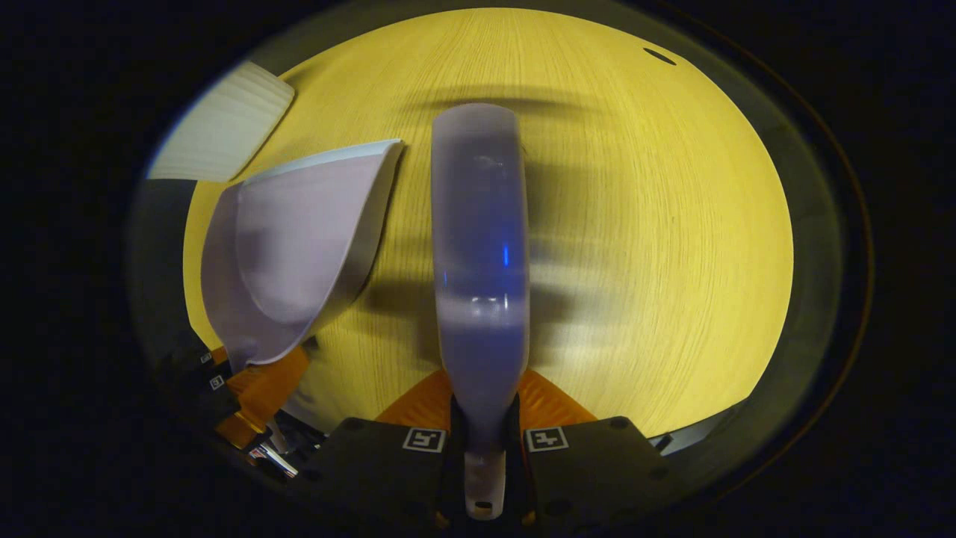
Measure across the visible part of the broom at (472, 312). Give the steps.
True size ≈ 3.5 cm
Endpoints: (437, 313), (529, 311)
Apparent size = √((529 − 437)² + (313 − 311)²) = 92 px
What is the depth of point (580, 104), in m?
0.107
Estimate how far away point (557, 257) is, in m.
0.126
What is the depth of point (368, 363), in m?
0.155
